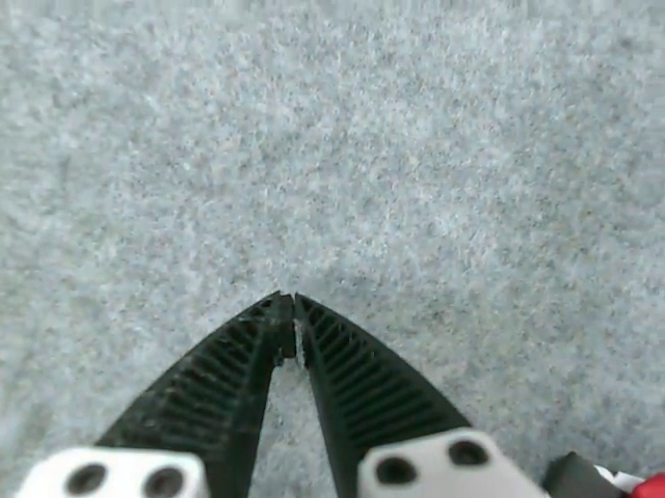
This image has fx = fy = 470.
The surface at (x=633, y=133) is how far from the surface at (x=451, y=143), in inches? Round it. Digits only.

2

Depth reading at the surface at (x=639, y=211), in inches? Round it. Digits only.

6

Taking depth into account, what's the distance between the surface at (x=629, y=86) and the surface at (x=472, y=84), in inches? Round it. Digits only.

2

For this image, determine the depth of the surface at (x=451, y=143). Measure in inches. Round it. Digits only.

5

